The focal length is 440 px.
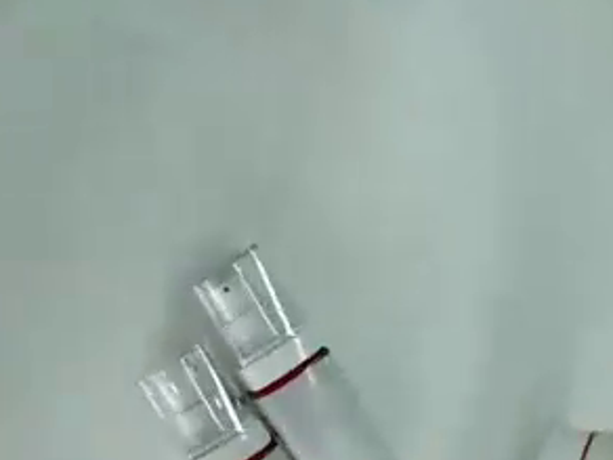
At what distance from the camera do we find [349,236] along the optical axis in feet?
0.572

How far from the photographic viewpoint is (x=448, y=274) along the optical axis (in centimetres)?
18.4

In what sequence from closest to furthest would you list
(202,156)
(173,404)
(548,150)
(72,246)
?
(173,404) < (72,246) < (202,156) < (548,150)

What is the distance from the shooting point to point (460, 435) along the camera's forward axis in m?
0.170

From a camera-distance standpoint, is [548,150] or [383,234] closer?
[383,234]

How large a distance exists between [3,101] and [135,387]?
13.0cm

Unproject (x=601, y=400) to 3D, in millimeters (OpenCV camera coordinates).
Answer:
(174, 87, 200)

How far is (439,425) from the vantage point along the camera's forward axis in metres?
0.168

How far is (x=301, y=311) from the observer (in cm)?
16.2

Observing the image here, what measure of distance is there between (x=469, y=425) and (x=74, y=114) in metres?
0.210

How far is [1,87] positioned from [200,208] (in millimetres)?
105

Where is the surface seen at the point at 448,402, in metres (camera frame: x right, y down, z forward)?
(0.062, 0.070, 0.171)

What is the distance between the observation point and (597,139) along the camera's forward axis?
24.2cm

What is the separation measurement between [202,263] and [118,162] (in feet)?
0.166

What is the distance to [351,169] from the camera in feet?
0.596

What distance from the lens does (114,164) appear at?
0.156 m

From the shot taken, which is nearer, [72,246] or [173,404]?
[173,404]

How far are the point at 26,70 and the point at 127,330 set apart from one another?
0.121m

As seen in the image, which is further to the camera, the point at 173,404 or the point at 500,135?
the point at 500,135

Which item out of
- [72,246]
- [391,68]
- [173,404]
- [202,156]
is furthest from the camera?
[391,68]

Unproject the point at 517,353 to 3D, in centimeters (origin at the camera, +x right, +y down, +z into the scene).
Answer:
(10.1, 5.4, 18.7)

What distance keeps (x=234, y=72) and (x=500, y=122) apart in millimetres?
137

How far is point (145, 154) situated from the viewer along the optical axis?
0.160 meters
